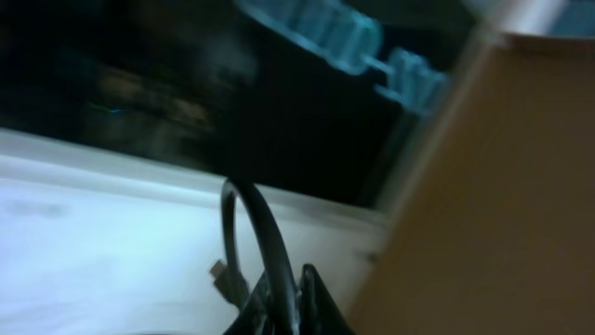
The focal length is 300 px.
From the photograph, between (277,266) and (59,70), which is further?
(59,70)

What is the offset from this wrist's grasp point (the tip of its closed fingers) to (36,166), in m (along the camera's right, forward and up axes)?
(-0.264, 0.211, 0.035)

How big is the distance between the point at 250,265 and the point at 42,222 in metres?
0.23

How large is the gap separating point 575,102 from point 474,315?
345 mm

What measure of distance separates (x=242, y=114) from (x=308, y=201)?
20.4 centimetres

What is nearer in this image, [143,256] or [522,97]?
[143,256]

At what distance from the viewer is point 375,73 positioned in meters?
0.52

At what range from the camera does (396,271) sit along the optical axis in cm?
59.1

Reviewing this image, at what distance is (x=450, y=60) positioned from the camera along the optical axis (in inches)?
23.04

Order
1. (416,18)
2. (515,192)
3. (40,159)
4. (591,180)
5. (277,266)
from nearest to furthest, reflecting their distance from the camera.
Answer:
(277,266), (40,159), (591,180), (515,192), (416,18)

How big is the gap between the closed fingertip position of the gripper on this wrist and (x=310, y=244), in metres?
0.47

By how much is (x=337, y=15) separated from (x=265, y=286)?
0.45 metres

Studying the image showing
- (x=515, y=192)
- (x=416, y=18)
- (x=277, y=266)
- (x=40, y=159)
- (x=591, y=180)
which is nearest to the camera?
(x=277, y=266)

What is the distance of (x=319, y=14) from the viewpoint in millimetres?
428

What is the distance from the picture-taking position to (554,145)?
1.416 feet

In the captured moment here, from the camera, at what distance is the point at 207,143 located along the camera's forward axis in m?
0.42

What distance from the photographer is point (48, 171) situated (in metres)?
0.31

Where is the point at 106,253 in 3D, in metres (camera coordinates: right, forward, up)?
(-0.238, 0.379, -0.110)

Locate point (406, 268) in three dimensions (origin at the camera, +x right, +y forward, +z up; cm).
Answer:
(21.4, 57.4, -19.4)

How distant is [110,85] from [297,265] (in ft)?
1.34

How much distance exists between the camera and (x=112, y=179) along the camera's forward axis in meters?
0.35

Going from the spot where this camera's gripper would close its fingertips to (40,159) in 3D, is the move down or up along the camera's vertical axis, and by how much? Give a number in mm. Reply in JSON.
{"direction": "up", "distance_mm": 42}

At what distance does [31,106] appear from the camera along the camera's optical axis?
312 mm

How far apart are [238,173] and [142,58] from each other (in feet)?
0.66

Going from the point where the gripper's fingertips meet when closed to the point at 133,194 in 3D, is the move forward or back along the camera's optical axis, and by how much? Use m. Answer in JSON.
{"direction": "forward", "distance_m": 0.270}

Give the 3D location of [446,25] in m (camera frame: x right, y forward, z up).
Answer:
(0.278, 0.547, 0.258)

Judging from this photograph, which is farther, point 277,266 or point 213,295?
point 213,295
